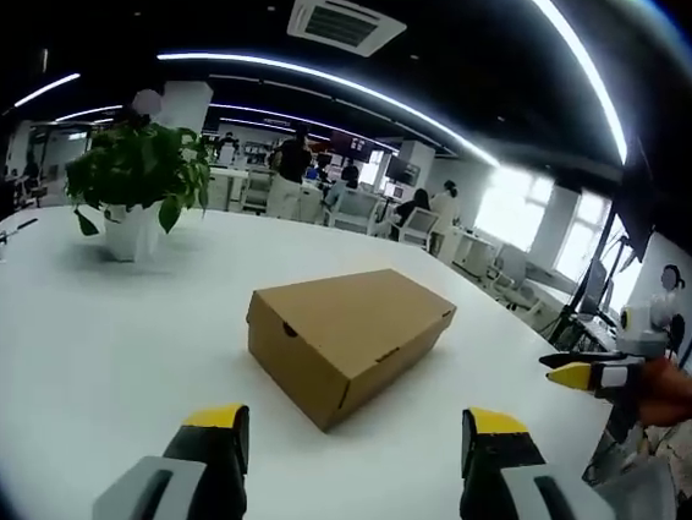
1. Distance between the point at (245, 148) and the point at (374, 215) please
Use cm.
Around 434.6 cm
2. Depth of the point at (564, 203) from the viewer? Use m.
Around 3.282 m
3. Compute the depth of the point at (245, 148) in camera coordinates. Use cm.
Around 542.5 cm
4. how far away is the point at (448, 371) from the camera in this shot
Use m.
Around 0.380 m
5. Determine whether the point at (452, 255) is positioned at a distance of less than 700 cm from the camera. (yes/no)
Yes
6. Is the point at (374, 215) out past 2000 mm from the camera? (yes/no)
Yes
